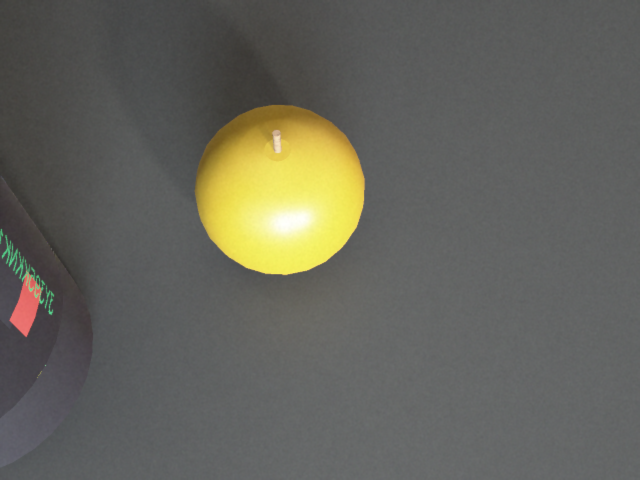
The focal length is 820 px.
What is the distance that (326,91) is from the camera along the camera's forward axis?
343mm

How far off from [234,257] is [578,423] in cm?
13.3

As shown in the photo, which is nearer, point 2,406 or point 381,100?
point 2,406

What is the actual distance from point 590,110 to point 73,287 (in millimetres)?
217

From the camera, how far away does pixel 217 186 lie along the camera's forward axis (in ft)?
0.886

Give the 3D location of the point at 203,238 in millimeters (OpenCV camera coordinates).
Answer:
(-45, -1, 314)

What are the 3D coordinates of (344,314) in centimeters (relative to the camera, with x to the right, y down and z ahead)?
(0.9, 2.7, 30.2)

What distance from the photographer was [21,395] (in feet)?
0.807

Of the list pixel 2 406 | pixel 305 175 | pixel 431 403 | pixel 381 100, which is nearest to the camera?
pixel 2 406

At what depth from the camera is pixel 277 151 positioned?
265 mm

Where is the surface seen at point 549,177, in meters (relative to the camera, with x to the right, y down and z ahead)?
(0.091, -0.025, 0.327)

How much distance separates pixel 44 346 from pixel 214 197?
0.232ft

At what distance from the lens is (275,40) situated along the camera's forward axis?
353mm

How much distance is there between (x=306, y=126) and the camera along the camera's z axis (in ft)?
0.898

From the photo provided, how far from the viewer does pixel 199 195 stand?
27.9cm

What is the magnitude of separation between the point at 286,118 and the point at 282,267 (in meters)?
0.050

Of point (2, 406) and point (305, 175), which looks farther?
point (305, 175)

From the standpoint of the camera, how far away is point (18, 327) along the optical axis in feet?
0.741

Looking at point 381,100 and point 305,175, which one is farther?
point 381,100

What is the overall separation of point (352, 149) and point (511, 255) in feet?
0.254

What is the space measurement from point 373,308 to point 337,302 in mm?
13

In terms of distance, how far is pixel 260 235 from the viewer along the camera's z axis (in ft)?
0.878

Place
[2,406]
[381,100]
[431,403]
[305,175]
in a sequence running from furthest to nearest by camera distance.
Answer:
[381,100]
[431,403]
[305,175]
[2,406]
